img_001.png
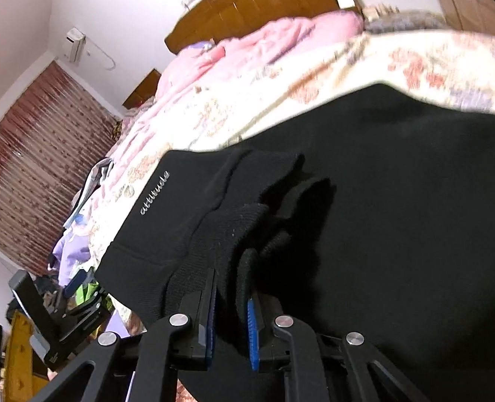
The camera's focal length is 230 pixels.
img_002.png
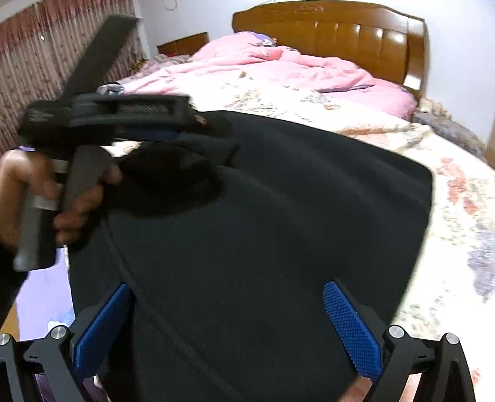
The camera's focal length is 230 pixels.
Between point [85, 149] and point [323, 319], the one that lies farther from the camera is point [85, 149].
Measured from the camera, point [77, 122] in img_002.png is 4.1 inches away.
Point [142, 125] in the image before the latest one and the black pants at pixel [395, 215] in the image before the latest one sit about 56.5 inches from each other.
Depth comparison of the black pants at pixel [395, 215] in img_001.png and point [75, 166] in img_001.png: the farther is point [75, 166] in img_001.png.
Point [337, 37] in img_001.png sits 29.6 inches from the camera.
